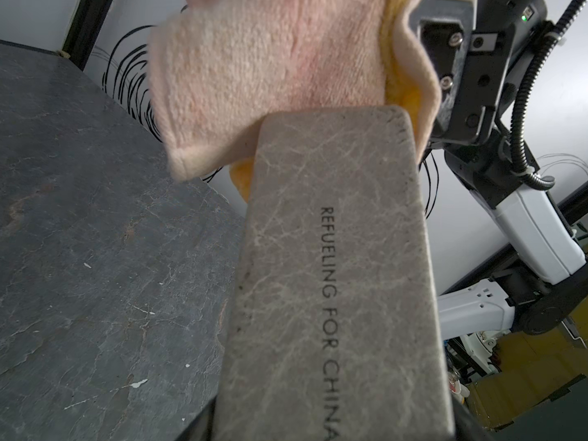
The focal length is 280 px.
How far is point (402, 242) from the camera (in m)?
0.095
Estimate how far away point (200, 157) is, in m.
0.107
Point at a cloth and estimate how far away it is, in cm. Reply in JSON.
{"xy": [250, 56], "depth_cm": 10.2}
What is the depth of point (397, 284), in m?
0.089
